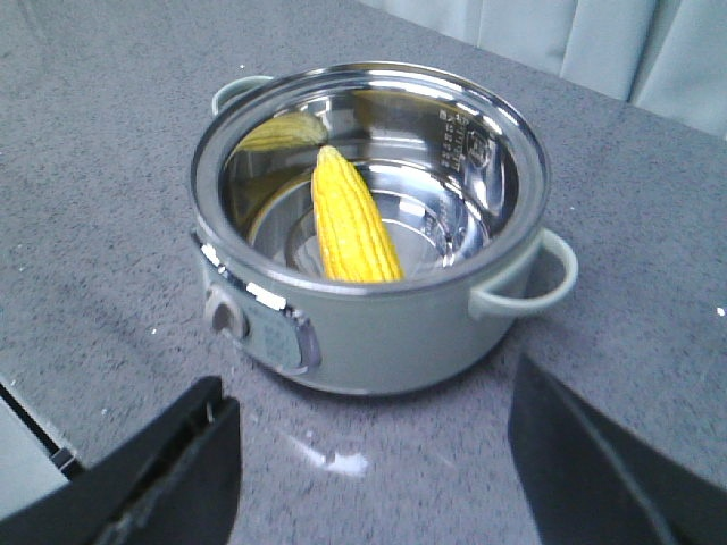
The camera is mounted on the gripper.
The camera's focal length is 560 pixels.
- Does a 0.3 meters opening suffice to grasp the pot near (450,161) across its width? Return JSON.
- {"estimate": true}
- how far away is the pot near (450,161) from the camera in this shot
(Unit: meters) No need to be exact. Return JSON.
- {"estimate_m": 0.46}
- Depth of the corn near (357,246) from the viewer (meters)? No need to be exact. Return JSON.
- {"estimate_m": 0.37}
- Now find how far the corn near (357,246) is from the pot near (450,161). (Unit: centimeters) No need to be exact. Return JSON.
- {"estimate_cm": 14}
